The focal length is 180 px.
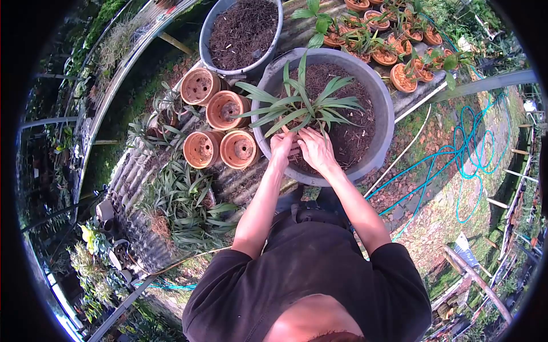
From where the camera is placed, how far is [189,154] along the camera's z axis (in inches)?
25.87

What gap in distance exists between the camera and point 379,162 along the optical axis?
578 millimetres

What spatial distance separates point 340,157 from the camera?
26.19 inches

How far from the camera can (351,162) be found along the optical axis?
0.641 meters

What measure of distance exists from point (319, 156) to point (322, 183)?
0.553 ft

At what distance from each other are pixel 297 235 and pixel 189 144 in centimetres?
57.2

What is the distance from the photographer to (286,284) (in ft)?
0.760

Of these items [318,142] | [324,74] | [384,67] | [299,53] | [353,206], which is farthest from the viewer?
[384,67]

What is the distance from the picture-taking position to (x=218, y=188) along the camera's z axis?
92.4cm

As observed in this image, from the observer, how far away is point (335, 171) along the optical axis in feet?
1.535

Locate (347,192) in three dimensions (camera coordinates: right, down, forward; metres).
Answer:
(0.167, 0.047, 0.445)

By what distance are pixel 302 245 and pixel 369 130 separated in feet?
1.761

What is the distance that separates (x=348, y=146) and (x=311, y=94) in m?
0.248

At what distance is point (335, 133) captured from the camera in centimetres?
64.8

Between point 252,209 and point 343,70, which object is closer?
point 252,209

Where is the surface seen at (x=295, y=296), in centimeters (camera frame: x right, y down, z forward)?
(1.5, 17.2, 20.6)

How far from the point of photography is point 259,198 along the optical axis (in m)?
0.459

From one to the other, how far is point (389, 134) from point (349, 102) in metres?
0.237

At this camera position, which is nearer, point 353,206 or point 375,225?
point 375,225

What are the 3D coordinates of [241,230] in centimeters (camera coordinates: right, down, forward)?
(-10.9, 14.4, 43.0)

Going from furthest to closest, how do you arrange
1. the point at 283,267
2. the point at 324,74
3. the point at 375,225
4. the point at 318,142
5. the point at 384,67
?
the point at 384,67
the point at 324,74
the point at 318,142
the point at 375,225
the point at 283,267

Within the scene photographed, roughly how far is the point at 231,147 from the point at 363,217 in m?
0.563

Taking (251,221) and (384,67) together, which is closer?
(251,221)
